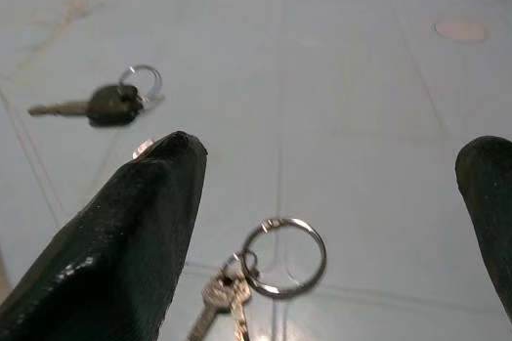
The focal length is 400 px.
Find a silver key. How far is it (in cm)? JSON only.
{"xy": [219, 294], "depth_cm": 18.9}
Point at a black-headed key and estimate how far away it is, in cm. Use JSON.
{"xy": [114, 106], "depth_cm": 27.9}
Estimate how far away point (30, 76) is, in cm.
32.6
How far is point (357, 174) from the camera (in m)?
0.246
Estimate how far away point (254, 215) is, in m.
0.222
